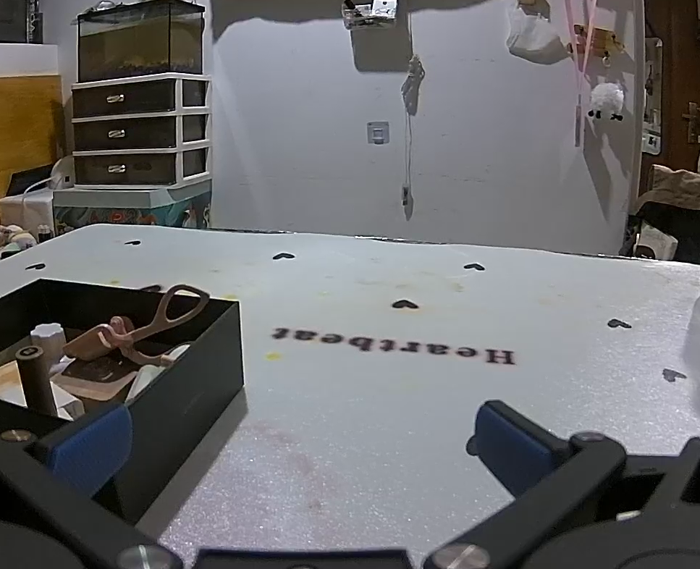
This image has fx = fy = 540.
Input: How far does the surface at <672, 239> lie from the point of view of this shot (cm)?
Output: 110.0 centimeters, roughly.
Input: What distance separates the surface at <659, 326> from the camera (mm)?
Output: About 499 millimeters.
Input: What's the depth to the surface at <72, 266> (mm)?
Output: It's roughly 656 millimeters from the lens.
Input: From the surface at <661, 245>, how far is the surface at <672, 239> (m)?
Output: Around 0.031 meters, point to point.
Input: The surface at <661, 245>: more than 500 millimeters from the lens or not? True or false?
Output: True.
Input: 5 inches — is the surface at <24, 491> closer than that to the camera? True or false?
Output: True.
